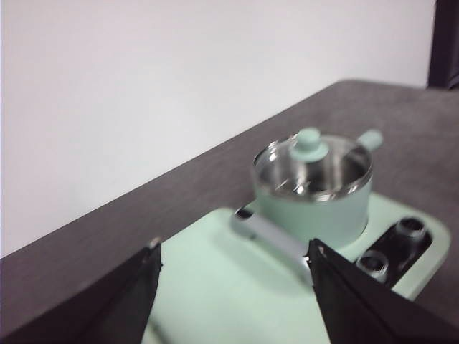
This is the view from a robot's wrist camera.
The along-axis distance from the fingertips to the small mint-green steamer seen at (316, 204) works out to 238 millimeters.
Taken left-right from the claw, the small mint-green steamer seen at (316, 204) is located 94 millimeters right.
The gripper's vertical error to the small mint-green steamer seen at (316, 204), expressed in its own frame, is 98 millimeters down.
